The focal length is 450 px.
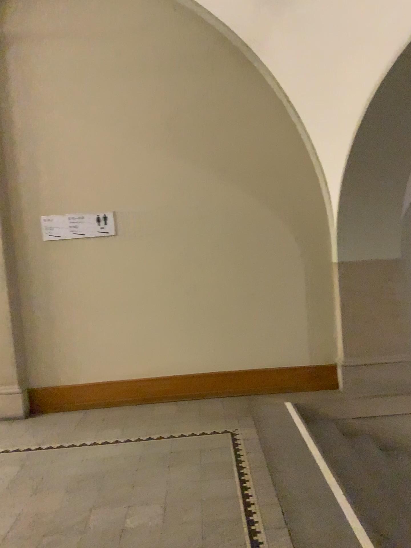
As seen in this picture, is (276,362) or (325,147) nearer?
(325,147)

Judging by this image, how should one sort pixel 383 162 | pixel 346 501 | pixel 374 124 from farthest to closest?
pixel 383 162 → pixel 374 124 → pixel 346 501

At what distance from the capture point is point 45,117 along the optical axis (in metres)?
3.95

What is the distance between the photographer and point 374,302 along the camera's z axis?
3965 mm

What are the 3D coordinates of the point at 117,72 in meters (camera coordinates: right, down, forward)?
(-0.75, -1.69, 3.94)

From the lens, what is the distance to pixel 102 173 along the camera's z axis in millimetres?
3990

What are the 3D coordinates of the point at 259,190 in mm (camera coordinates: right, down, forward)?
(481, -685, 4016)

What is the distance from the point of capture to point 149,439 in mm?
3301

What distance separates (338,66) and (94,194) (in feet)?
7.29

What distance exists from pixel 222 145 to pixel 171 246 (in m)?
0.99

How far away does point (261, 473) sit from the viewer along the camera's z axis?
2.68m

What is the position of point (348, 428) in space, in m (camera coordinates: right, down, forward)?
(1.22, 1.35, 3.83)

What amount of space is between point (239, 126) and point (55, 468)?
303 centimetres

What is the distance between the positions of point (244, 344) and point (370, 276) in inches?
49.7

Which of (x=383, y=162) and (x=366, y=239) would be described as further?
(x=366, y=239)

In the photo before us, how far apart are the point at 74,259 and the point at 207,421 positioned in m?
1.81

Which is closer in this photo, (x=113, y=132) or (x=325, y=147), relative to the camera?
(x=325, y=147)

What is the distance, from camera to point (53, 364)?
410 cm

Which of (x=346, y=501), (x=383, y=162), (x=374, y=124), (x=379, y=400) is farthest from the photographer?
(x=379, y=400)

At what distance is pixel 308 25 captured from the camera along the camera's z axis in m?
2.99

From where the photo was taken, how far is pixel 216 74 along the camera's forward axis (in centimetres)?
395

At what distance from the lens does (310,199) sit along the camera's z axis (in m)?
4.01

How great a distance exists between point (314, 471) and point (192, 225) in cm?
222
